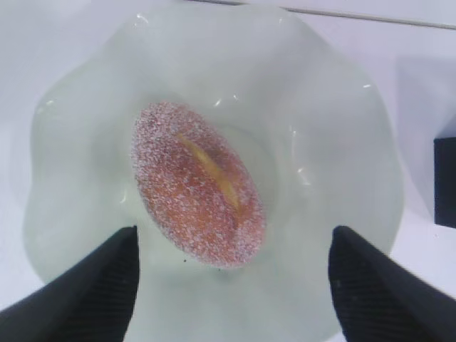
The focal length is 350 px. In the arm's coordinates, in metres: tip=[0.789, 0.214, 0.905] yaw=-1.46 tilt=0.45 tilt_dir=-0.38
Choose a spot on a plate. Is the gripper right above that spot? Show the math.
Plate: at (300, 112)
Where the gripper would land: (207, 224)
Error right in the picture ~ 0.069 m
Error up in the picture ~ 0.067 m
Picture right, in the arm's axes = (cos(yaw), sin(yaw)) = (cos(-1.46), sin(-1.46)) = (0.111, -0.994)
Picture up, in the arm's axes = (-sin(yaw), cos(yaw)) = (0.994, 0.111)
Move = error right * picture right + error up * picture up = 0.069 * (0.111, -0.994) + 0.067 * (0.994, 0.111) = (0.074, -0.061) m
Goal = tip + move = (0.789, 0.214) + (0.074, -0.061) = (0.863, 0.153) m
Length of the move = sqrt(0.074**2 + (-0.061)**2) = 0.096 m
Lined up (within 0.02 m)? 0.096 >= 0.02, so no
